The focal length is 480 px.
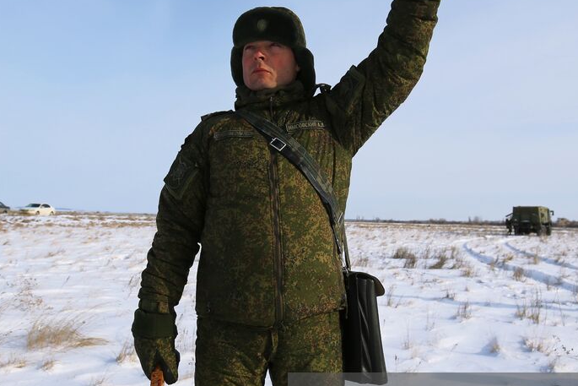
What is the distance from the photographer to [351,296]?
6.37 feet

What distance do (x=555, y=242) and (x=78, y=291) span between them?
970 inches

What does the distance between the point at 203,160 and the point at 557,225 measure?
83689 millimetres

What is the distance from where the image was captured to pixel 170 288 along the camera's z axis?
1971 mm

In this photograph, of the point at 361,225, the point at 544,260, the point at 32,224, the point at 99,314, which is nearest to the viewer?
the point at 99,314

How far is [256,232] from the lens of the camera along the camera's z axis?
1.79 metres

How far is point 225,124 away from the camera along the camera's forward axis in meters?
1.90

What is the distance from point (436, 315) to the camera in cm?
625

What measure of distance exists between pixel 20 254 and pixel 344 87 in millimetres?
12049

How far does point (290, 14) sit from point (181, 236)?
3.37 ft

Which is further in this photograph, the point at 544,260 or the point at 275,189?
the point at 544,260

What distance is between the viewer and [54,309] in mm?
6054

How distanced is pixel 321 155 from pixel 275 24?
59 centimetres

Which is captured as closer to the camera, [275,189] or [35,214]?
[275,189]

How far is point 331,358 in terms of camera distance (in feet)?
6.03

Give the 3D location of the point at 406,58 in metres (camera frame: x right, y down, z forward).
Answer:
(0.43, -0.50, 1.74)

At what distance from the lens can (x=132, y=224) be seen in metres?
33.2

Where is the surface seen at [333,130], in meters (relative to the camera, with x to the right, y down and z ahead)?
(0.18, -0.26, 1.94)

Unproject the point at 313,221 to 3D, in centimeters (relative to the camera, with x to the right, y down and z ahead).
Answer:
(9, 10, 183)

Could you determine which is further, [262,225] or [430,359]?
[430,359]

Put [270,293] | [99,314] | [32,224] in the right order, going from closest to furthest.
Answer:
[270,293] < [99,314] < [32,224]

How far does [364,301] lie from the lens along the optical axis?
75.9 inches

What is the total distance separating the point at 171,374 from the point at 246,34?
1.41 m
